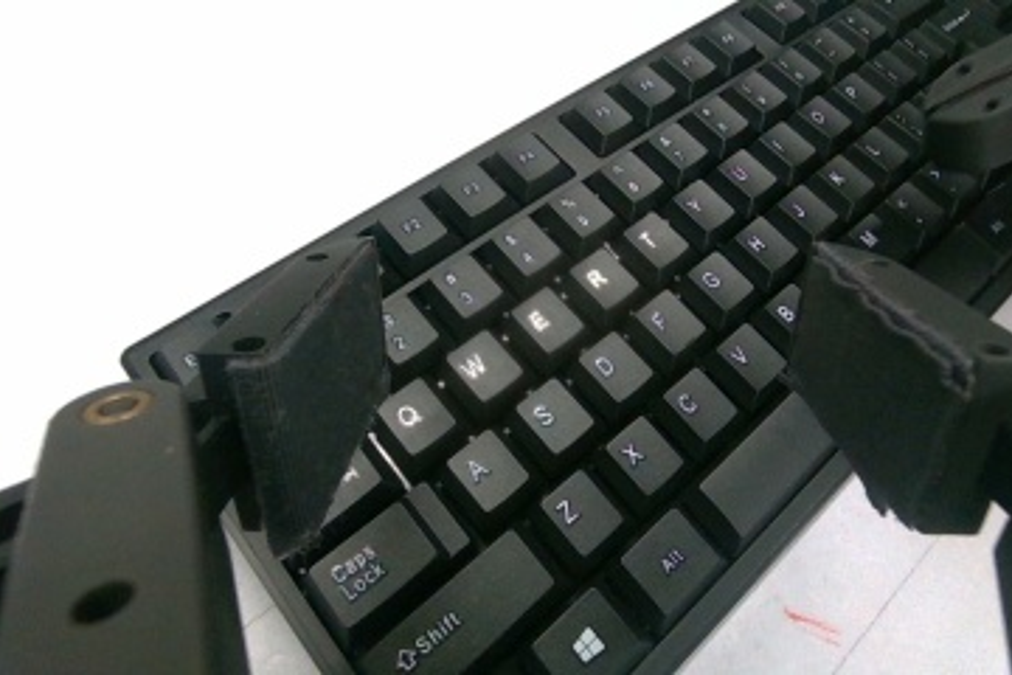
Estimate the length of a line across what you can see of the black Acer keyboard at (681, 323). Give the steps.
Physical size ≈ 13.0 cm
Endpoints: (551, 106), (803, 525)
Size in pixels = sqrt((803 - 551)^2 + (525 - 106)^2) = 489 px
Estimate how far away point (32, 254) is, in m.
0.160
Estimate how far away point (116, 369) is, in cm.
14.9
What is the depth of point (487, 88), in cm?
20.5
